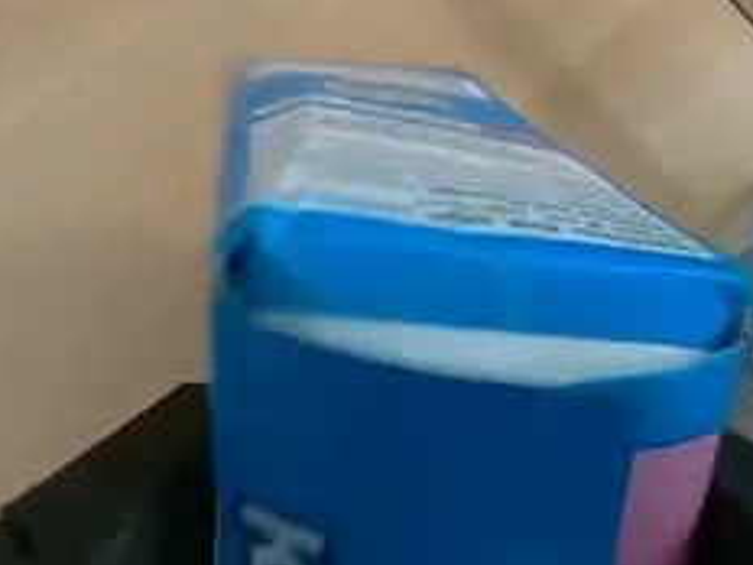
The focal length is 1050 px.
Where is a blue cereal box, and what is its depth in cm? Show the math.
Location: (475, 323)
Opposite edges: (214, 444), (711, 447)
Apparent span = sqrt((711 - 214)^2 + (447 - 444)^2) = 497 px
Actual span ≈ 3.4 cm
Depth = focal length * actual span / apparent span = 1050 * 3.4 / 497 = 7.2 cm
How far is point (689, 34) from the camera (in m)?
0.235
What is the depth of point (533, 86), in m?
0.230
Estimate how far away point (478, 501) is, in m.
0.068
